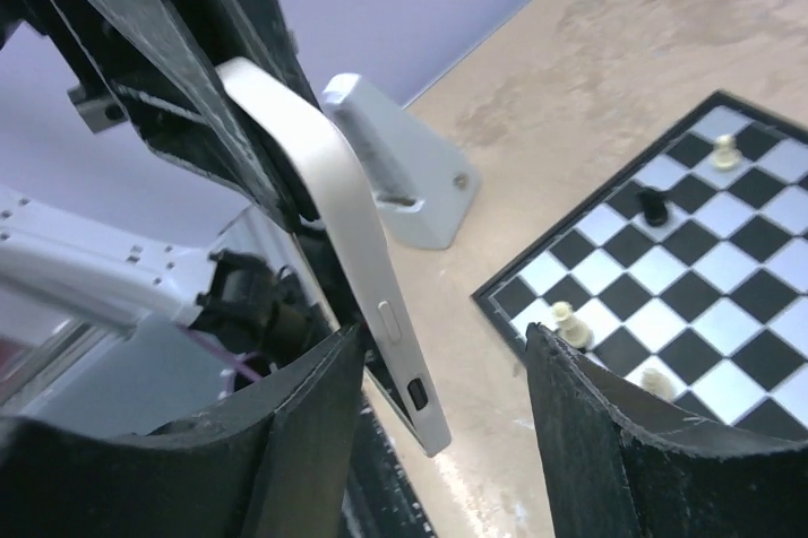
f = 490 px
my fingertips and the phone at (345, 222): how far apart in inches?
Approx. 2.3 inches.

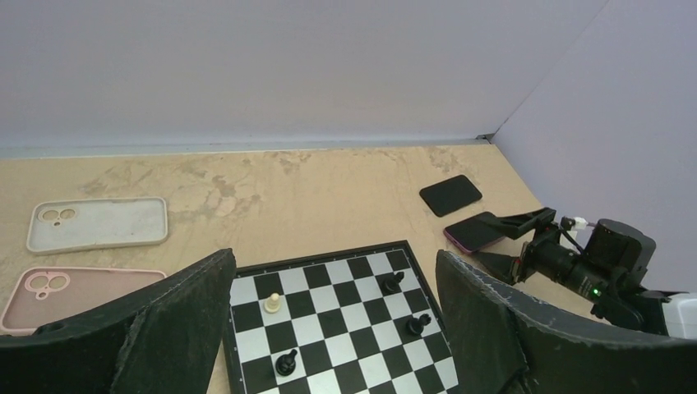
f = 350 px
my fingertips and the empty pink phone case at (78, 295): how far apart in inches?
Approx. 16.7 inches.

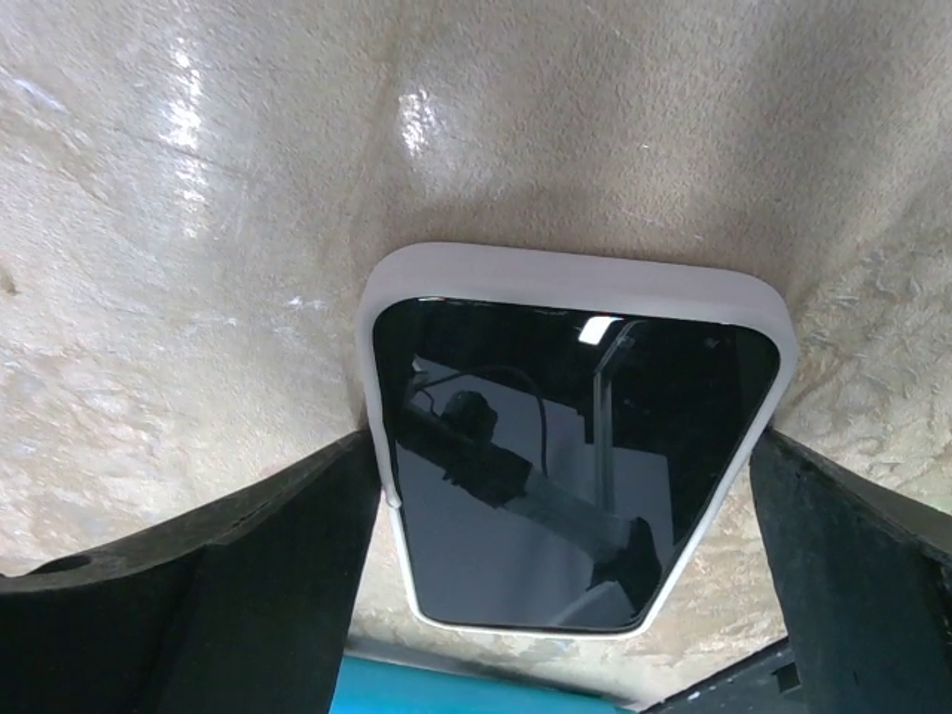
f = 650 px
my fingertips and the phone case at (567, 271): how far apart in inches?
Approx. 2.4 inches.

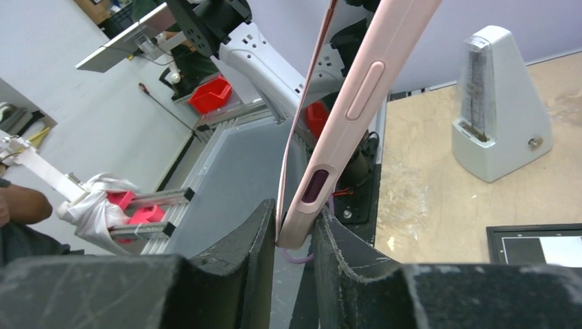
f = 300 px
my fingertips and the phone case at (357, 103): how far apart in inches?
Approx. 3.3 inches.

